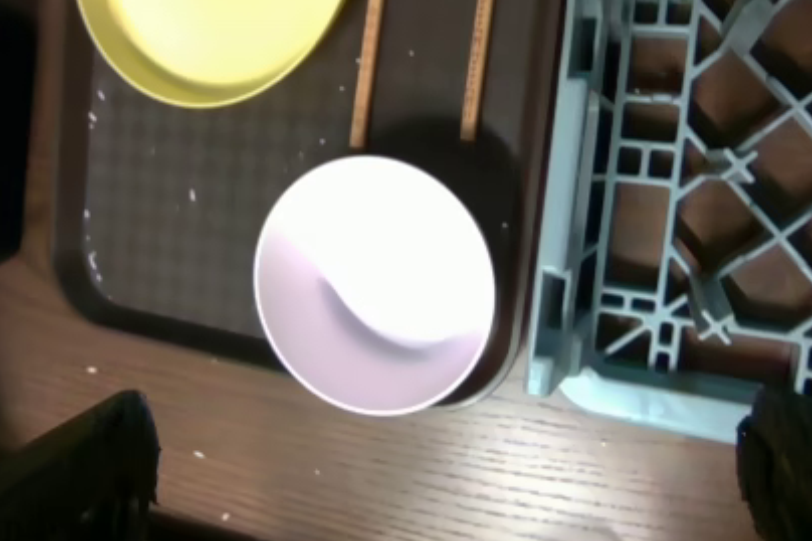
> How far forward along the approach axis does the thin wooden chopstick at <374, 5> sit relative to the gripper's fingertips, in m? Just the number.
0.277
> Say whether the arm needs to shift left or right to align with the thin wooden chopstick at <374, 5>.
left
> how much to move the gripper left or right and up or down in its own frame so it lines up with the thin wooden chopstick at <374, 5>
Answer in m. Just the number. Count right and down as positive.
[-0.035, -0.026]
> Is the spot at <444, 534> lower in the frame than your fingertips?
yes
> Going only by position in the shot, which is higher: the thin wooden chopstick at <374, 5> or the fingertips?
the thin wooden chopstick at <374, 5>
